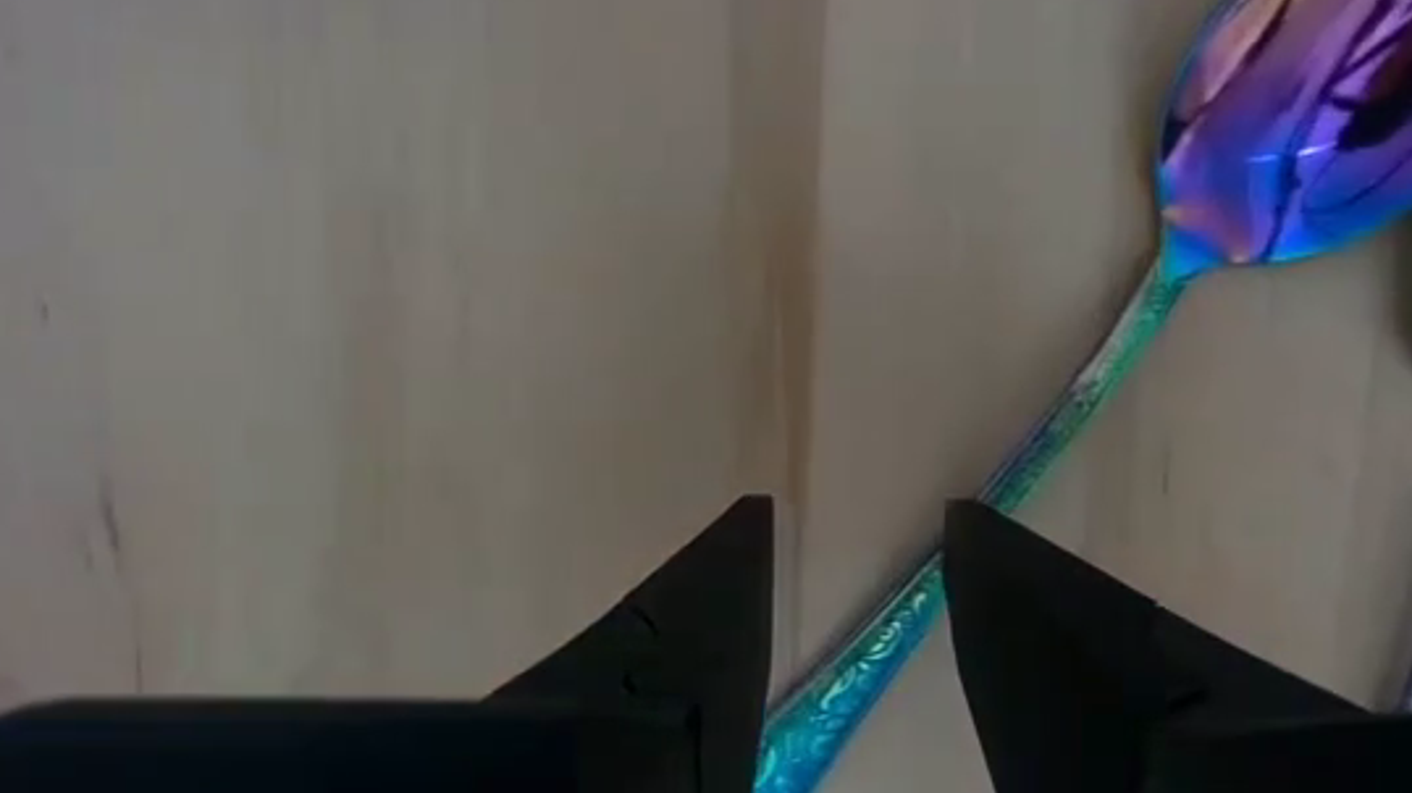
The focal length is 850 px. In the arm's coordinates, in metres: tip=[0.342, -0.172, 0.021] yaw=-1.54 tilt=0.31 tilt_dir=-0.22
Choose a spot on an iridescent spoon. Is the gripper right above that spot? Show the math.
Iridescent spoon: pixel (1355, 74)
Spot straight below the gripper: (846, 511)
Gap right in the image ≈ 0.062 m
Gap up in the image ≈ 0.059 m
Image right, in the arm's axes = (cos(yaw), sin(yaw)) = (cos(-1.54), sin(-1.54)) = (0.031, -1.000)
Image up, in the arm's axes = (-sin(yaw), cos(yaw)) = (1.000, 0.031)
Move = gap right × image right + gap up × image up = 0.062 × (0.031, -1.000) + 0.059 × (1.000, 0.031) = (0.061, -0.060) m
Target = tip + move = (0.342, -0.172) + (0.061, -0.060) = (0.403, -0.232) m
Distance to move = √(0.061² + (-0.060)²) = 0.086 m
Lined up (within 0.02 m)? 0.086 ≥ 0.02, so no
